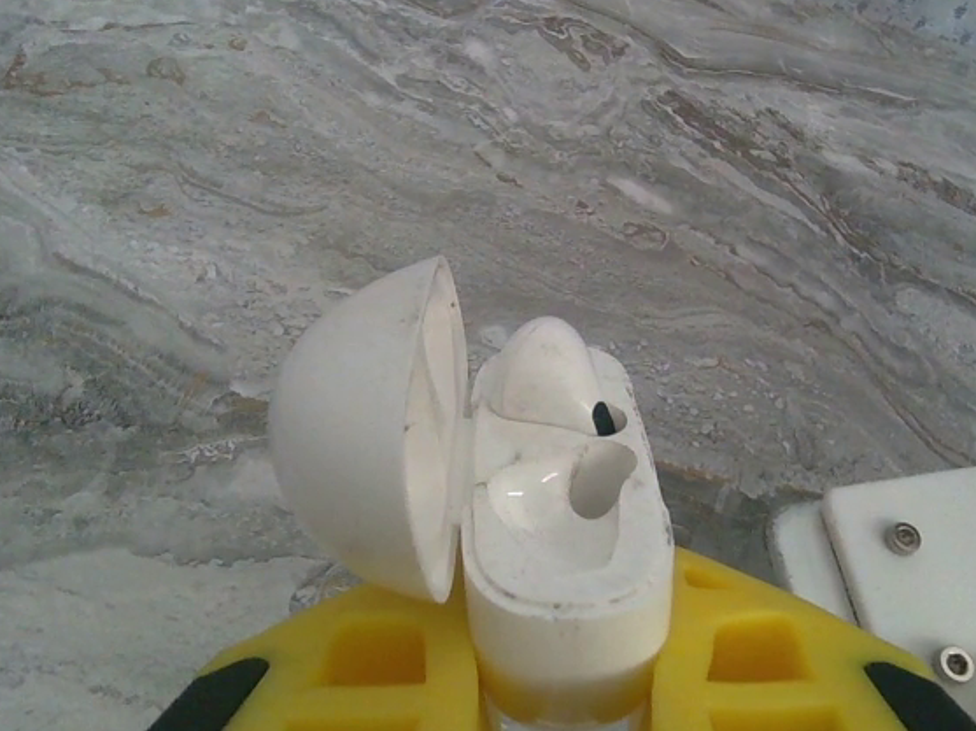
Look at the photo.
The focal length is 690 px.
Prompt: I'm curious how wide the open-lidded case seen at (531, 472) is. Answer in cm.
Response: 4.5

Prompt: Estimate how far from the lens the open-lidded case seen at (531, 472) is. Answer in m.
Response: 0.072

